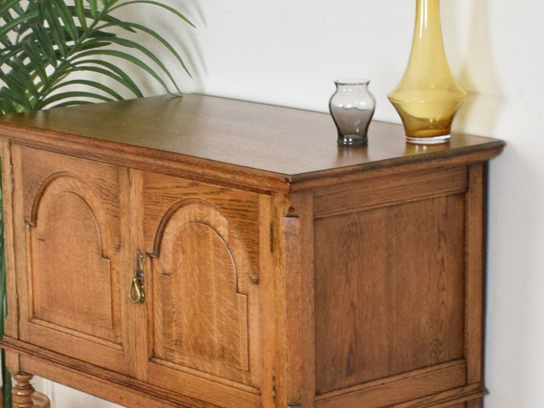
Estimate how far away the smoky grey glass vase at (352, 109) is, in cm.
415.7
